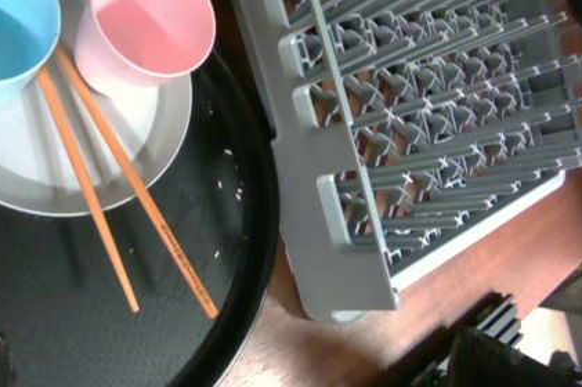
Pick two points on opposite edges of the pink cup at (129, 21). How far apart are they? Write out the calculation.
True size ≈ 7.6 cm
Endpoints: (85, 8), (210, 46)
Size in the image = √((210 - 85)² + (46 - 8)²) = 131 px
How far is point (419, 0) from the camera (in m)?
0.468
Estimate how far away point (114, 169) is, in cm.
32.5
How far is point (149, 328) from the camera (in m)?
0.330
